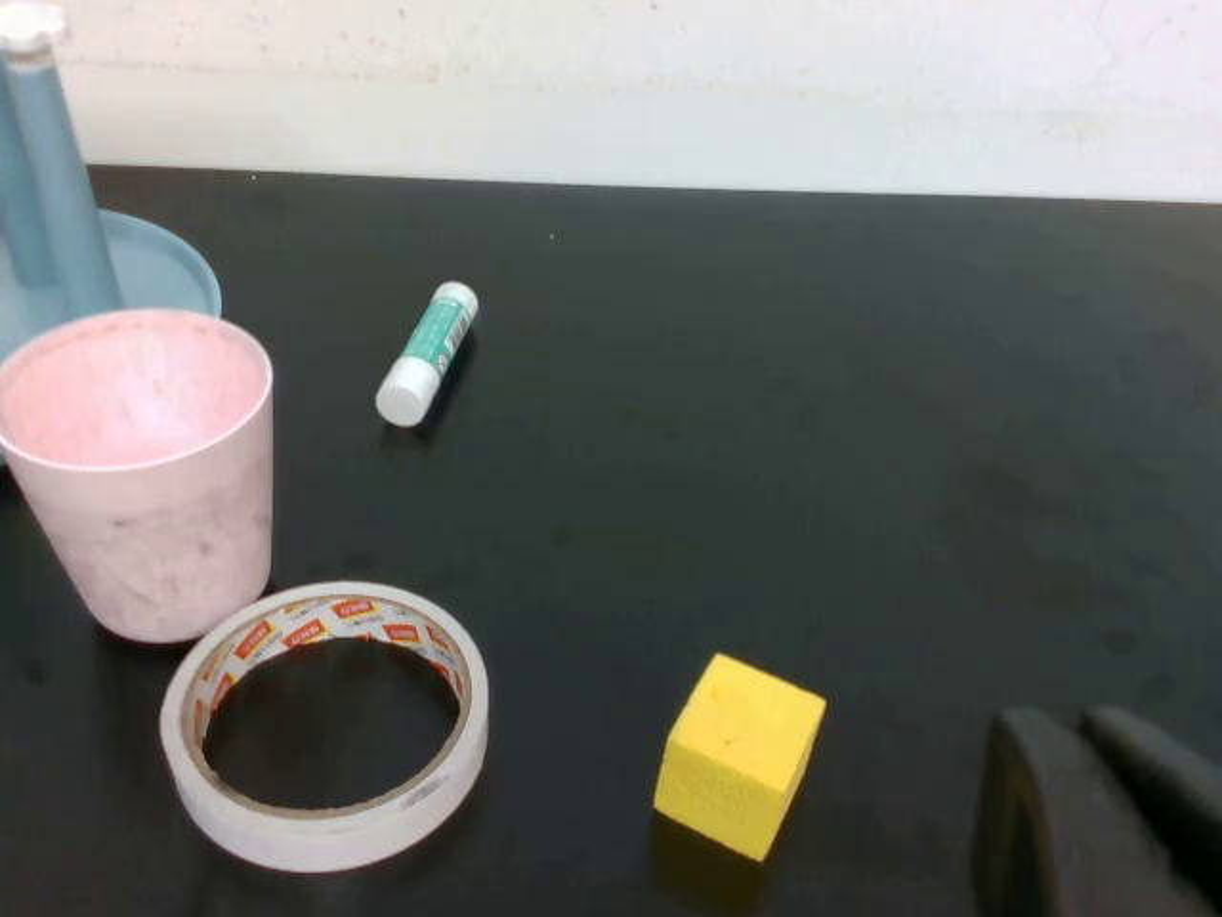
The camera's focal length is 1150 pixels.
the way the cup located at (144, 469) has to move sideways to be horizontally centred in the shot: right.
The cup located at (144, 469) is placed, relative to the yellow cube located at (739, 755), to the left in this shot.
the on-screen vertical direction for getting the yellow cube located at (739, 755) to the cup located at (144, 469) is up
